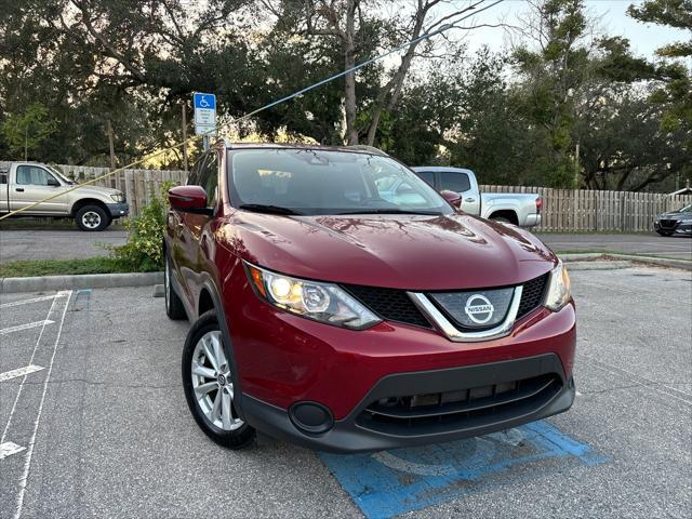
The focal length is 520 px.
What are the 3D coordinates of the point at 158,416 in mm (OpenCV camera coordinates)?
(-1145, 960, 3146)

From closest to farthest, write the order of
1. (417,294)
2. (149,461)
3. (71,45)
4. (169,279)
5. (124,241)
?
(417,294) < (149,461) < (169,279) < (124,241) < (71,45)

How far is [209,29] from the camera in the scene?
66.5 ft

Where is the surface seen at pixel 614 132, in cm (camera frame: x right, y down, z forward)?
(1860, -879, 3569)

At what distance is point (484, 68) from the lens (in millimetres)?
24516

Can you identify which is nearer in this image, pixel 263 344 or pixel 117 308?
pixel 263 344

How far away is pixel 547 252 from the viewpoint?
284 cm

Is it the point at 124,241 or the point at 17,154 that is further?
the point at 17,154

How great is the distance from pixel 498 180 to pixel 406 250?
27120 mm

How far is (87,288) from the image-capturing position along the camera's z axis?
684cm

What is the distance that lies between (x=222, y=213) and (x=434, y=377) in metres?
1.61

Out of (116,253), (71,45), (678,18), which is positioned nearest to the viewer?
(116,253)

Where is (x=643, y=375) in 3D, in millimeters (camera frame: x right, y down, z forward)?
(2340, 913, 4051)

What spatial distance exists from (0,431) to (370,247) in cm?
238

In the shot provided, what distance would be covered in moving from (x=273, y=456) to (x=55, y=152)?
33.9 metres

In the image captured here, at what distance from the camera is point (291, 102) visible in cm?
2114

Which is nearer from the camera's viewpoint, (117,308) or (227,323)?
(227,323)

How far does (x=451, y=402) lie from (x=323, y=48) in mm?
20359

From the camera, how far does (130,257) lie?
23.7 ft

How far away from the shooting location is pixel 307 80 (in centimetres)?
2048

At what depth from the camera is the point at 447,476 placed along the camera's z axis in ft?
8.43

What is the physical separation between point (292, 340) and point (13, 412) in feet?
7.18

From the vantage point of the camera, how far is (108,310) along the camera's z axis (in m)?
5.70
